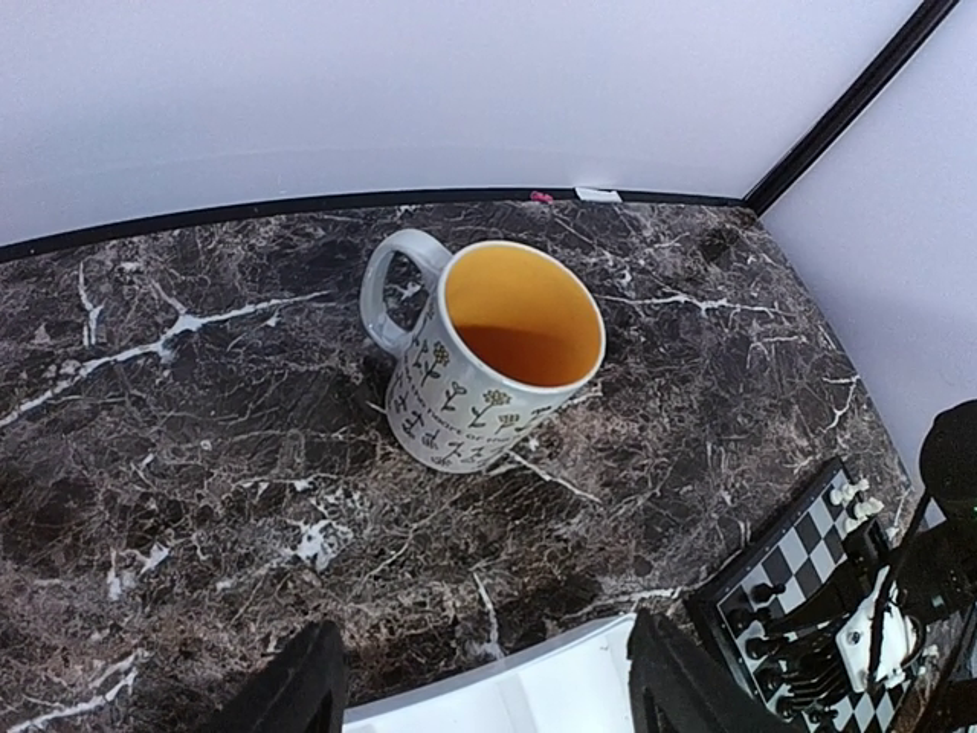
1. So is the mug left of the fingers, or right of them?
right
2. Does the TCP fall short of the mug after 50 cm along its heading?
No
